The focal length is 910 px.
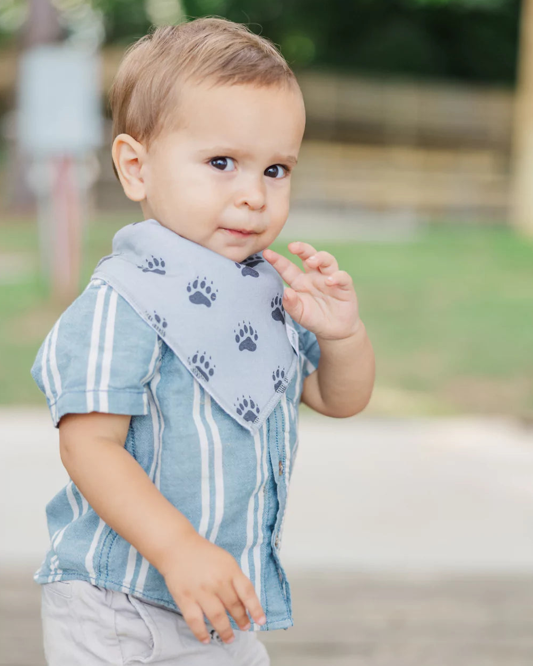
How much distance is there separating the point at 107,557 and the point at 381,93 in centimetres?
1449

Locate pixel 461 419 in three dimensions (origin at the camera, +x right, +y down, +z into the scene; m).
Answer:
(1.05, 0.46, 4.87)

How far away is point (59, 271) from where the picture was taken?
7082mm

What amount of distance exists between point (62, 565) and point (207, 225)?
1.77 ft

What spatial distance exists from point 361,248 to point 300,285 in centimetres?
868

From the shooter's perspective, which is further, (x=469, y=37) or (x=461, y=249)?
(x=469, y=37)

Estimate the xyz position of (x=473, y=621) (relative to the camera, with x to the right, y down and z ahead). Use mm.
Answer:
(558, 777, 2446)

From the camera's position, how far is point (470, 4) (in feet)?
51.6

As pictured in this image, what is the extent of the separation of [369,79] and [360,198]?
10.4ft

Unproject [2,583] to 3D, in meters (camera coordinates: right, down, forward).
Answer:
(-0.75, 0.71, 2.59)

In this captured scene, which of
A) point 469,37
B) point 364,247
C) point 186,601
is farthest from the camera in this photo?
point 469,37

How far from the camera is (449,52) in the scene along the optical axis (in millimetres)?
19464

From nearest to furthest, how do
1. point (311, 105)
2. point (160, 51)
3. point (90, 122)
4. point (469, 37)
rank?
point (160, 51) → point (90, 122) → point (311, 105) → point (469, 37)

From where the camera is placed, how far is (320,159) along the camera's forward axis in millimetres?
13953

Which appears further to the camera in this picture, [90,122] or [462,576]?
[90,122]

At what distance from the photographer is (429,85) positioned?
52.5 feet

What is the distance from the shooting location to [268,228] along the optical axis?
132 centimetres

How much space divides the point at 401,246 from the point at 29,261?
4.10 metres

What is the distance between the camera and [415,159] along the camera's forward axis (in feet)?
47.4

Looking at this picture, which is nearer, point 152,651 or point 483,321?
point 152,651

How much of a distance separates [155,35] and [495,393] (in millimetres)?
4543

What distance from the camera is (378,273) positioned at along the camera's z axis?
8.83 metres

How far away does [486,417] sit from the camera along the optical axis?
483 centimetres
